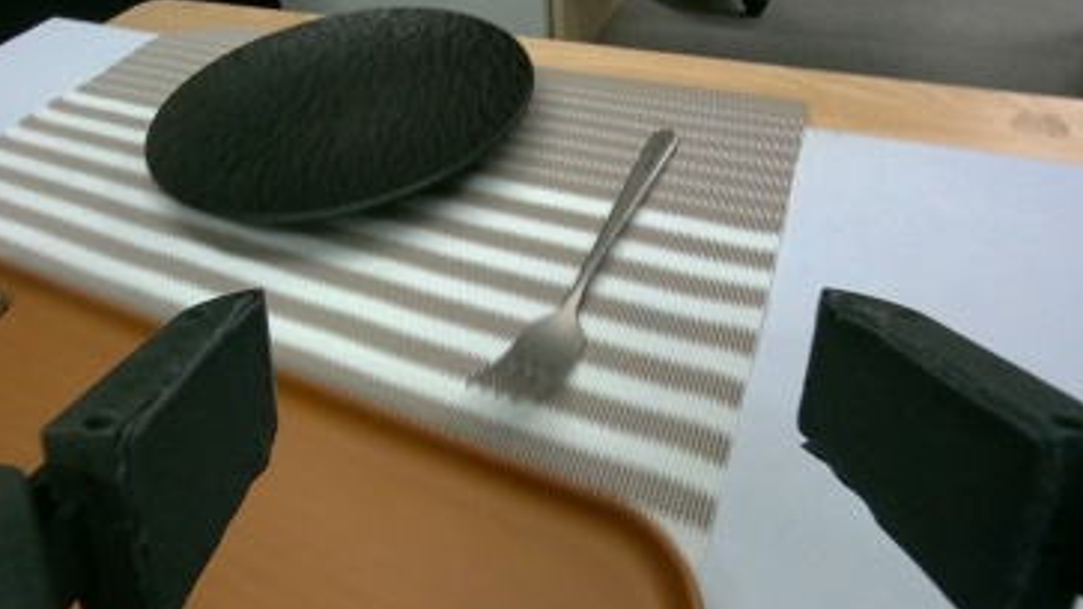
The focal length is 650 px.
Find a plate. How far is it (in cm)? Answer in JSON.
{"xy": [332, 117], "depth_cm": 36.2}
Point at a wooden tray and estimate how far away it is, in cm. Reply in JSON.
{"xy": [404, 538], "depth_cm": 19.5}
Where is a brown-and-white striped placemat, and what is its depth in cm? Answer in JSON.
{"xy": [407, 288], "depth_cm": 27.2}
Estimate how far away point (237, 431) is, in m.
0.083
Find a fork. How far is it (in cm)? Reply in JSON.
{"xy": [526, 374], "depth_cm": 23.4}
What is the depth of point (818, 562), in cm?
17.9
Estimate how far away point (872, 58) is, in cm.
146.0
